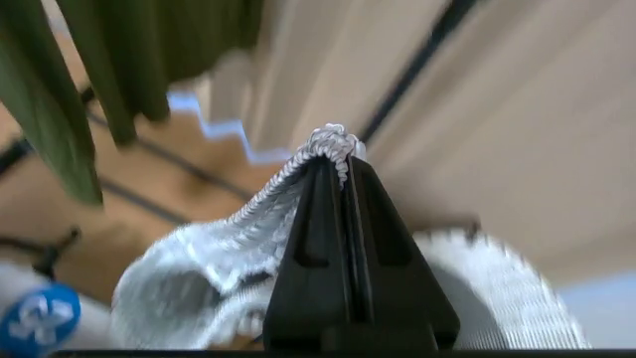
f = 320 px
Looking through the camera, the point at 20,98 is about 371 millimeters away.
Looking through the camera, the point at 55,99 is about 404 millimeters away.
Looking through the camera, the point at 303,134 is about 957 millimeters away.
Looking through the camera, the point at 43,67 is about 369 millimeters away.
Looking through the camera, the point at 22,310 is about 491 millimeters away.
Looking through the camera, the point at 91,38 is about 448 millimeters away.
